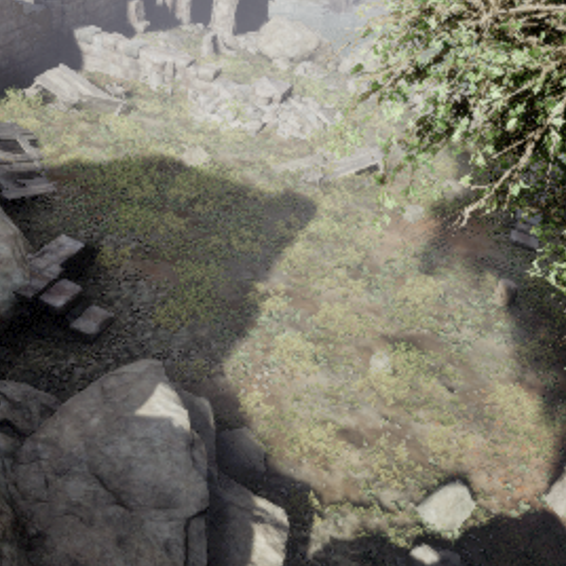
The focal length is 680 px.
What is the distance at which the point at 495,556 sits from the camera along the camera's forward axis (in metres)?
11.8

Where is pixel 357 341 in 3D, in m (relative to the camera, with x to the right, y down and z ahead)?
(1.61, 1.26, 15.70)

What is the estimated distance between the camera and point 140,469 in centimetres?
1018

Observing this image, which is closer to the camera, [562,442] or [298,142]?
[562,442]

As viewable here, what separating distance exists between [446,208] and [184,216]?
8.01 meters

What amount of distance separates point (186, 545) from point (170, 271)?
8441 millimetres

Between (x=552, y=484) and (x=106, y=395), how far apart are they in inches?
315

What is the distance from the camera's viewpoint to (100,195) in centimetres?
1931

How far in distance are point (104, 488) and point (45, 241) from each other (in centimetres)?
928

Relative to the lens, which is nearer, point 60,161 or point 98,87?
point 60,161

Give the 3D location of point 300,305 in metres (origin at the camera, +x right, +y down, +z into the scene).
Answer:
(0.35, 0.48, 16.49)

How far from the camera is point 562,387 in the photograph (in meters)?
15.3

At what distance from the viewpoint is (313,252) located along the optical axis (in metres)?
18.3

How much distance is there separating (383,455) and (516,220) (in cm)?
1054

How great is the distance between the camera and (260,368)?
1452 centimetres

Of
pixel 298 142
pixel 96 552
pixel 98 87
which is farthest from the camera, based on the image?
pixel 98 87

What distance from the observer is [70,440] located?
1049 cm

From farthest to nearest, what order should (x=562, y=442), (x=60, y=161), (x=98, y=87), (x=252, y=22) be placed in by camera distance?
(x=252, y=22) → (x=98, y=87) → (x=60, y=161) → (x=562, y=442)

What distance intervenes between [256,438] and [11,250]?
22.5 feet

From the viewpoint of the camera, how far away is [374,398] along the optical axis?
46.3ft

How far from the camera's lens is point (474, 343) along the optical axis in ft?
53.1

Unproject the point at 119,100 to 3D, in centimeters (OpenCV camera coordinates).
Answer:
(-615, -684, 2420)

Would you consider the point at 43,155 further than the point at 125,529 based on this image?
Yes
